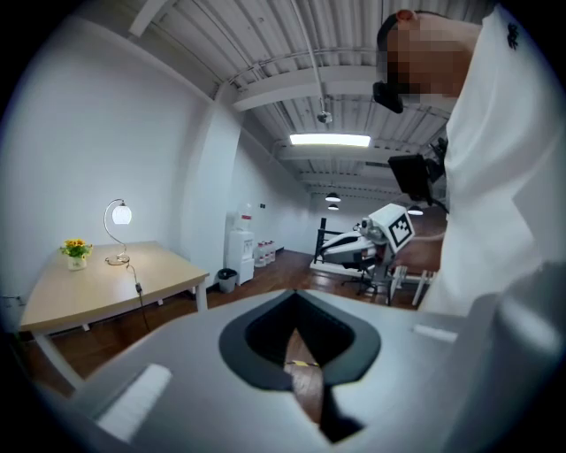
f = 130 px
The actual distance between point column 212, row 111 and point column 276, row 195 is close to 2536 mm.
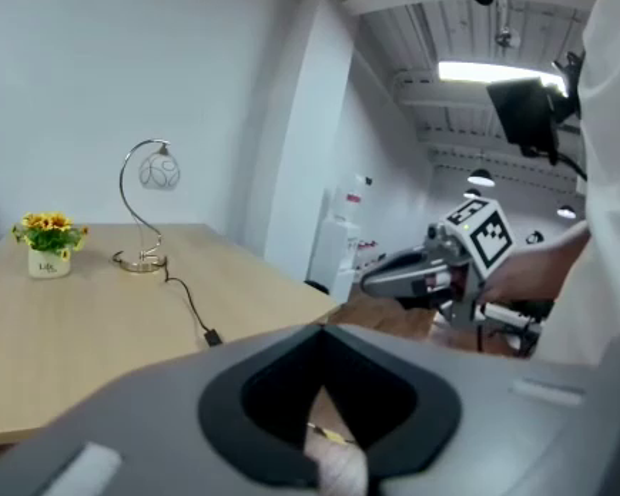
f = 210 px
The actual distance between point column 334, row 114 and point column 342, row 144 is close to 666 mm.
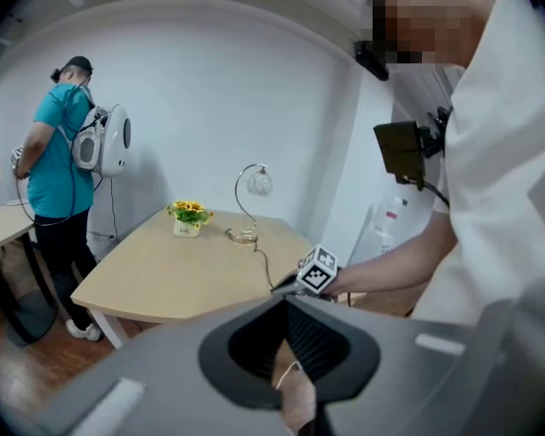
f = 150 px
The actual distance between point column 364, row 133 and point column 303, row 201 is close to 846 mm.
